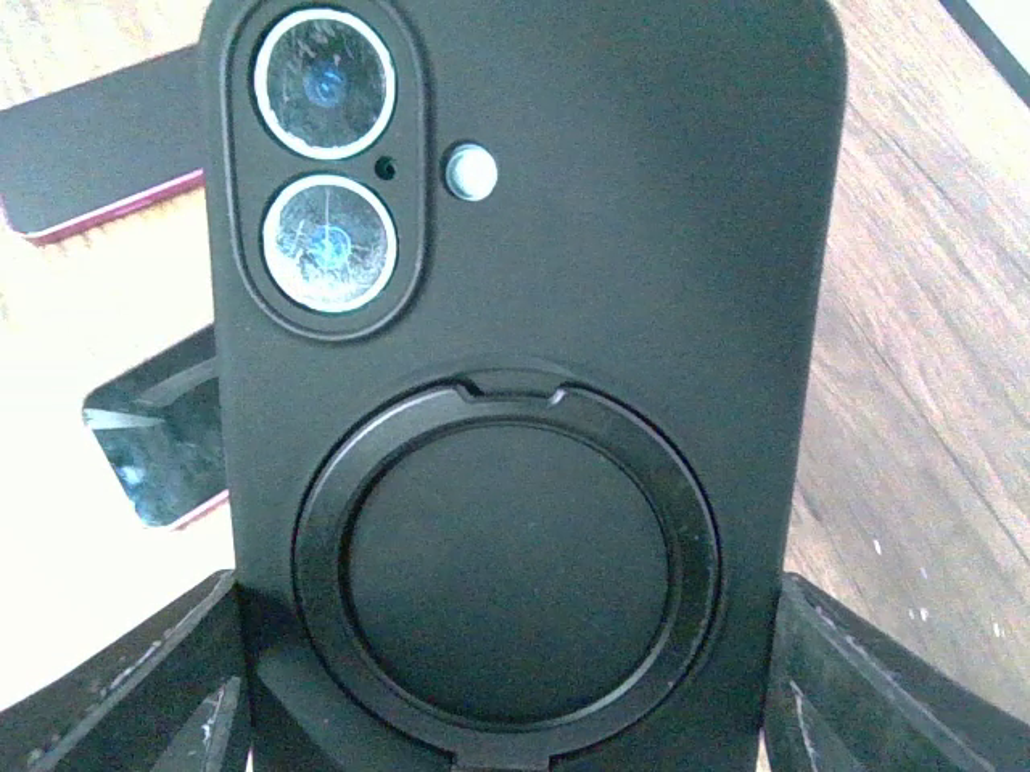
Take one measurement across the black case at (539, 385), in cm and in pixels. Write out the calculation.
Actual size ≈ 7.1 cm
Endpoints: (221, 385), (805, 385)
Apparent size = 805 − 221 = 584 px
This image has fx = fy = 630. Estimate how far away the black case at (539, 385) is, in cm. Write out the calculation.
Distance from the camera = focal length × actual size / apparent size = 630 × 7.1 / 584 = 7.7 cm
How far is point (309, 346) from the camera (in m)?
0.074
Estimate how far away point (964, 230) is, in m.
0.326
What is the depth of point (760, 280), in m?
0.072
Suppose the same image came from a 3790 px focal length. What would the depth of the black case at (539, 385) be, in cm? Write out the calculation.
Distance from the camera = focal length × actual size / apparent size = 3790 × 7.1 / 584 = 46.1 cm
